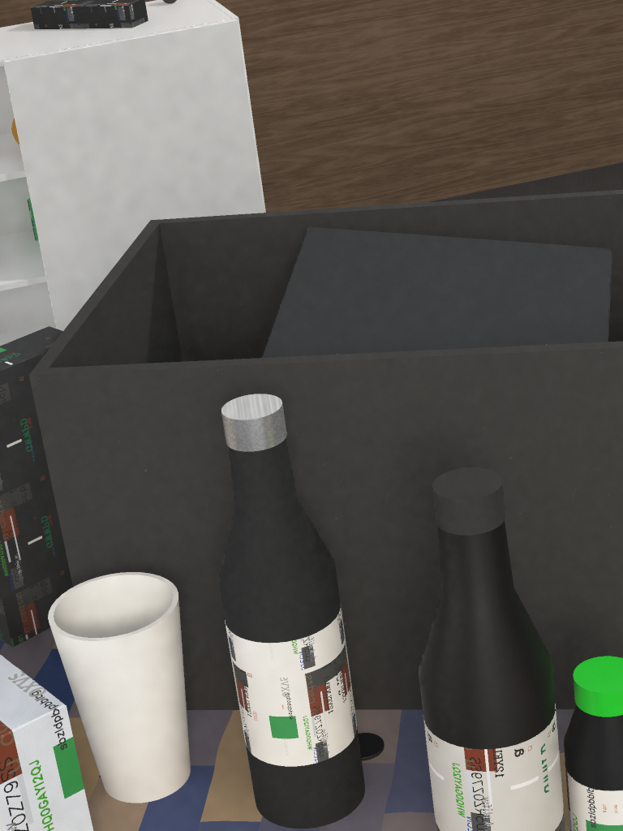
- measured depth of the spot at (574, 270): 1062 millimetres
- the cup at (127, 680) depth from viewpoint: 900 millimetres
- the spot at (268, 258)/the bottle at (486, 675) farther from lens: the spot at (268, 258)
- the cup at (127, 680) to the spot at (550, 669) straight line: 246 millimetres
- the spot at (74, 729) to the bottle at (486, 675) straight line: 354 millimetres
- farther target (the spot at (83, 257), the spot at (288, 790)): the spot at (83, 257)
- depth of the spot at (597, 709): 777 millimetres
